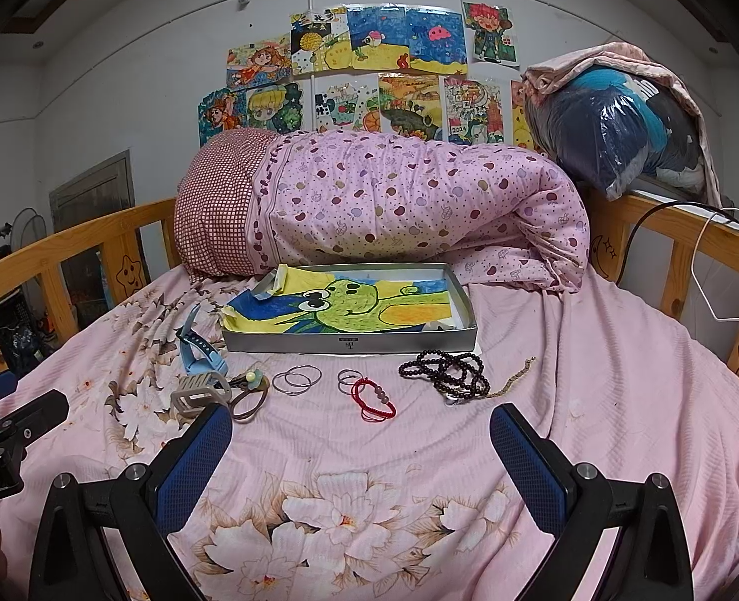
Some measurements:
<question>The spot at pixel (x=287, y=385) further away than the spot at pixel (x=247, y=319)? Yes or no?</question>
<answer>No</answer>
<question>Camera-wise, the spot at pixel (x=358, y=89) or the spot at pixel (x=171, y=293), which is closer? Tell me briefly.</question>
<answer>The spot at pixel (x=171, y=293).</answer>
<question>From the camera's viewpoint, is the spot at pixel (x=158, y=214) closer in than the spot at pixel (x=148, y=166)? Yes or no?</question>
<answer>Yes</answer>
<question>How far is the spot at pixel (x=171, y=293) to the spot at pixel (x=148, y=166)? Roughly is fine. Tell me briefly.</question>
<answer>I'd say 44 inches.</answer>
